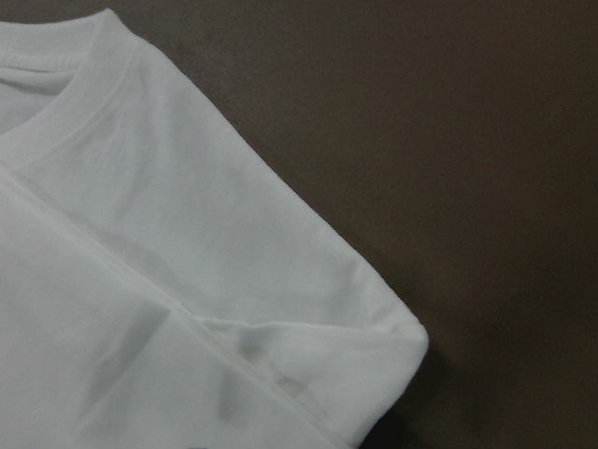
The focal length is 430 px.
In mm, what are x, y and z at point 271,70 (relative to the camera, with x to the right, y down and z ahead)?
(-13, -68, 192)

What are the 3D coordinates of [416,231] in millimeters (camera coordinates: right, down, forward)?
(45, 3, 167)

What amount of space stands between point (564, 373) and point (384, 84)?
0.128m

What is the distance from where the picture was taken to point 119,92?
0.657 feet

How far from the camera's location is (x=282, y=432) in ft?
0.510

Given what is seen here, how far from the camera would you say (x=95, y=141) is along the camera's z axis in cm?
19.9

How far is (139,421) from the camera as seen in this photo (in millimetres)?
166

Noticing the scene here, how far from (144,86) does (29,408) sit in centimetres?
14.5

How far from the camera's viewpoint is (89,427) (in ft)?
0.553

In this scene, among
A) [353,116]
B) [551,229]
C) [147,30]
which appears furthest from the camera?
[147,30]

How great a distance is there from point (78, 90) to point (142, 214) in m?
0.072

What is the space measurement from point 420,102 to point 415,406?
0.386ft

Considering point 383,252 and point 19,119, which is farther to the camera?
point 19,119

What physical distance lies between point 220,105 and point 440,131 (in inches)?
3.76

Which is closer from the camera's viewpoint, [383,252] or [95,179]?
[383,252]

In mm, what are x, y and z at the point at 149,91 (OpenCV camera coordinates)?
(-69, -60, 197)

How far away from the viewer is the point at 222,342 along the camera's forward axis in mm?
167

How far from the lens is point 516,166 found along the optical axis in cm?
16.5

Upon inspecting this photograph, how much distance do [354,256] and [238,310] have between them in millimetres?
50

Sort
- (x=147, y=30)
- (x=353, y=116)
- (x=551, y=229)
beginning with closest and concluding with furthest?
(x=551, y=229)
(x=353, y=116)
(x=147, y=30)

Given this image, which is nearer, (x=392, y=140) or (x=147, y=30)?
(x=392, y=140)

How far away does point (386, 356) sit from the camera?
155 millimetres

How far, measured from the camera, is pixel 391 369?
15.4 centimetres
